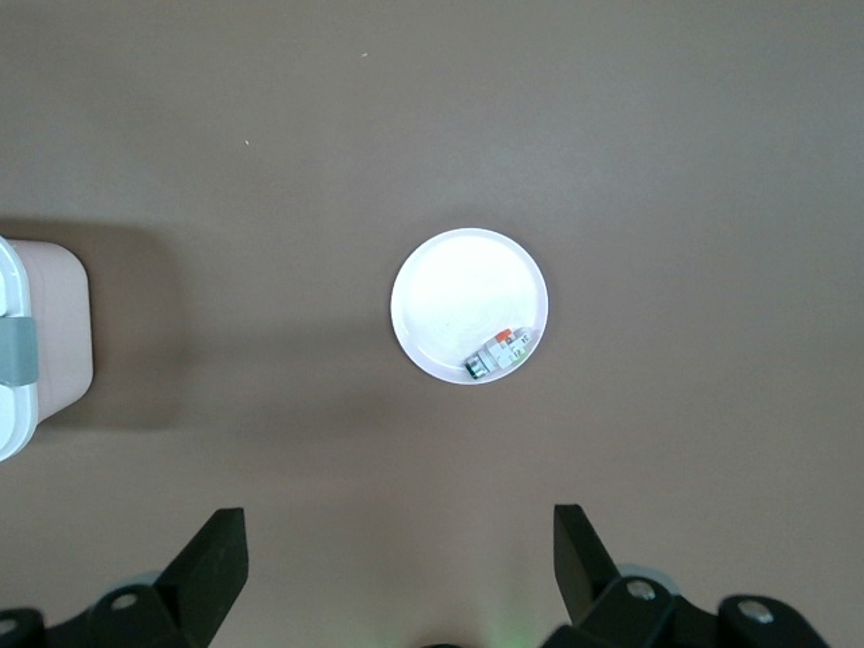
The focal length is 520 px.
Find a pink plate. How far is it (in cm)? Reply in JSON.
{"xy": [452, 292], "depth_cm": 62.7}
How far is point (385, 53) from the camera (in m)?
0.589
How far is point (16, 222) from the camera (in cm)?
61.9
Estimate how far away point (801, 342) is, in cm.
63.6
